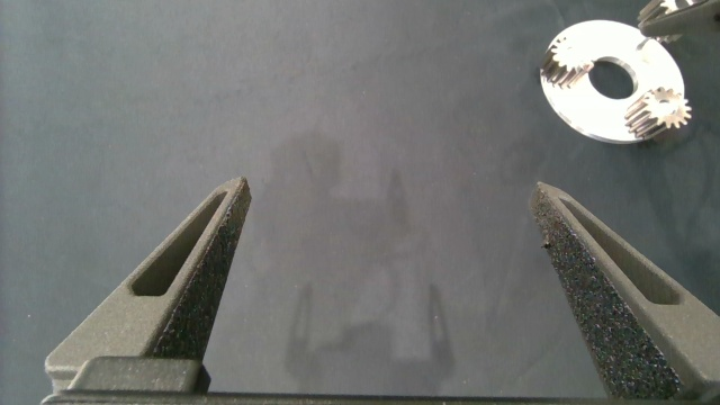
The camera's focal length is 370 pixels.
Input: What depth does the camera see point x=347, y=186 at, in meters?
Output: 0.323 m.
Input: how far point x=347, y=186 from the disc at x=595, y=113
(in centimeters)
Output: 24.4 cm.
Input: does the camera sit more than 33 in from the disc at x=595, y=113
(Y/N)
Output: N.
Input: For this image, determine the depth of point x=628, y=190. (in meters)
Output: 0.325 m.
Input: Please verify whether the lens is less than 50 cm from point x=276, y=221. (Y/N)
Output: Y.
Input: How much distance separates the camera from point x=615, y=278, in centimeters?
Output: 8.3 cm.
